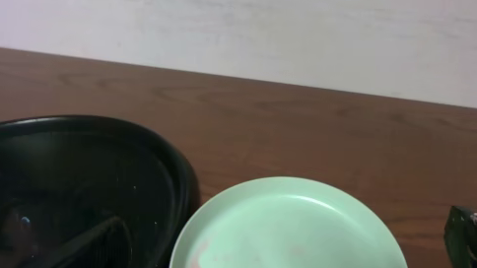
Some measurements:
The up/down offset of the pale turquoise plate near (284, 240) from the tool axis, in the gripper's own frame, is 15cm down.
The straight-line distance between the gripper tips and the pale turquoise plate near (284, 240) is 21cm.
